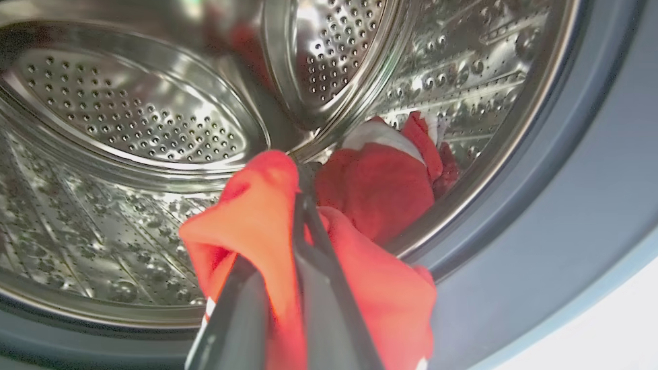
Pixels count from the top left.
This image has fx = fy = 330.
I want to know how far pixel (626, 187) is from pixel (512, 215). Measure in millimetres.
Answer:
63 mm
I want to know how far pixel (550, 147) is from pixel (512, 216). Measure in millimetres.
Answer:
48 mm
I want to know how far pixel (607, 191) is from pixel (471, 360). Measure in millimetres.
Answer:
116 mm
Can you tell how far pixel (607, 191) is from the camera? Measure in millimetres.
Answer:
180 mm
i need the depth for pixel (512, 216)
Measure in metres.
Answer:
0.23 m
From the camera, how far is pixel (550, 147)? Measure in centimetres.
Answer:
22 cm
